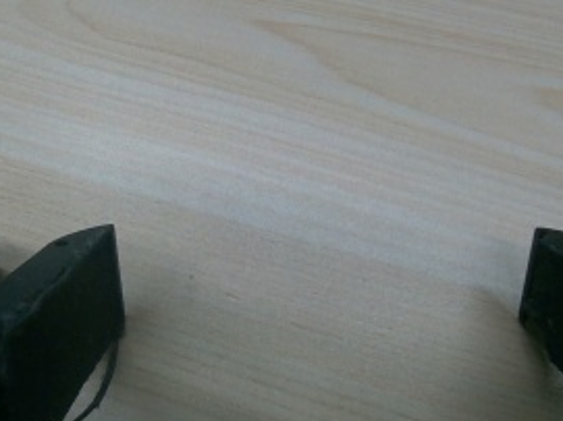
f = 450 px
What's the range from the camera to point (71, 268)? Close to 0.068 m.
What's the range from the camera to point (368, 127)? Close to 0.126 m.
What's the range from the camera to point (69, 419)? Close to 0.090 m.
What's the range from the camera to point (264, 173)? Close to 0.119 m.
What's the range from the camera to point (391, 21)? Close to 0.147 m.
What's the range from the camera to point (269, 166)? Close to 0.120 m.
